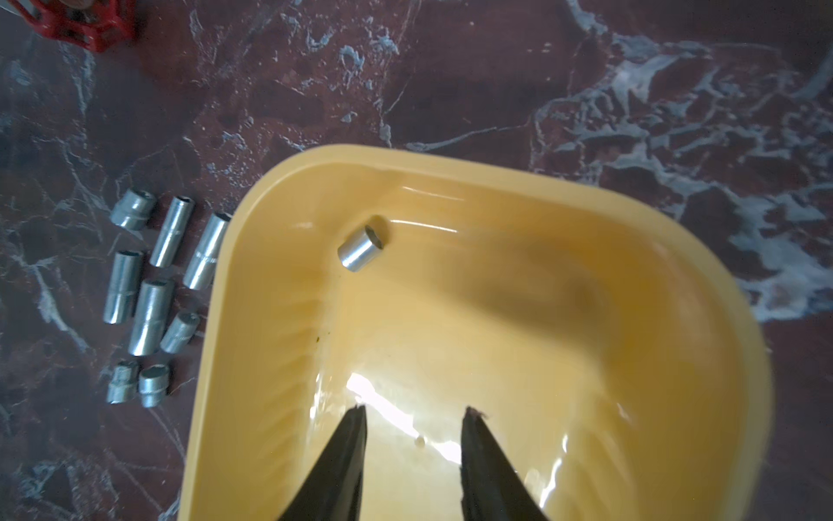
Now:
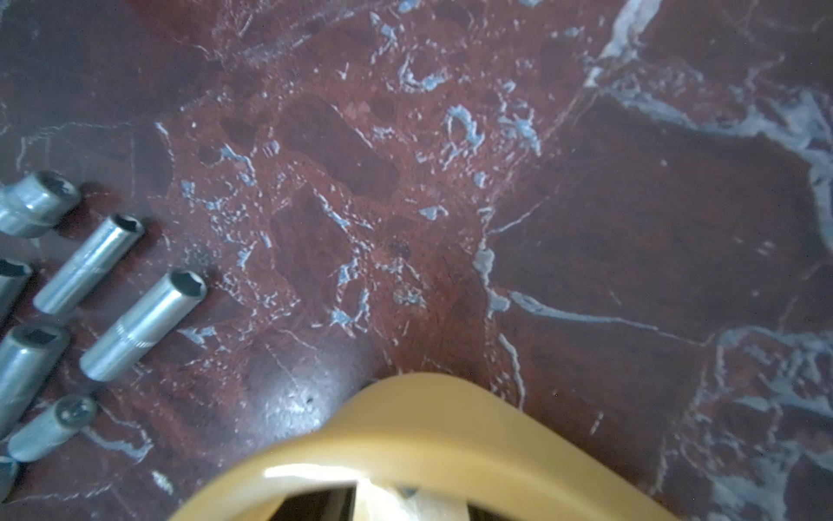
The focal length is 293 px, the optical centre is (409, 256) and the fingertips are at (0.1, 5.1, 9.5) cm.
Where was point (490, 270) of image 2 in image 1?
[390, 137]
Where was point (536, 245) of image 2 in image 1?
[412, 109]
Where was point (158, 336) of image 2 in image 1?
[219, 253]
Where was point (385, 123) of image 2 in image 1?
[307, 76]
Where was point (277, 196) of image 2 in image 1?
[260, 148]
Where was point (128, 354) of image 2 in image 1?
[207, 268]
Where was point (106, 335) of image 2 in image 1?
[192, 260]
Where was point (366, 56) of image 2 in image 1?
[285, 41]
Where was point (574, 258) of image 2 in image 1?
[436, 107]
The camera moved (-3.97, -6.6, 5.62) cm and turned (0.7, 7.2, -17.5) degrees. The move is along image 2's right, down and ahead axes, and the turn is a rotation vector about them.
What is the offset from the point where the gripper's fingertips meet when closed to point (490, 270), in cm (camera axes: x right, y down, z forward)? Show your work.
In image 1: (390, 137)
Lens distortion: small, but non-square pixels can throw off triangulation
Depth ≈ 10.2 cm
Right of the camera = (x - centre x) * depth / focal length = (490 - 409) * 10.2 / 293 = 2.8 cm
Down from the camera = (y - centre y) * depth / focal length = (270 - 256) * 10.2 / 293 = 0.5 cm
Offset = (right, down, depth) - fingertips = (2.8, 0.5, 10.2) - (0.1, 5.1, 9.5) = (2.7, -4.6, 0.7) cm
If I closed now, would that point be between the fingertips? no
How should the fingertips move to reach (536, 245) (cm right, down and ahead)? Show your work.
In image 1: (412, 109)
Lens distortion: small, but non-square pixels can throw off triangulation
Depth ≈ 10.0 cm
Right of the camera = (x - centre x) * depth / focal length = (536 - 409) * 10.0 / 293 = 4.3 cm
Down from the camera = (y - centre y) * depth / focal length = (245 - 256) * 10.0 / 293 = -0.4 cm
Offset = (right, down, depth) - fingertips = (4.3, -0.4, 10.0) - (0.1, 5.1, 9.5) = (4.2, -5.5, 0.5) cm
If I closed now, would that point be between the fingertips? no
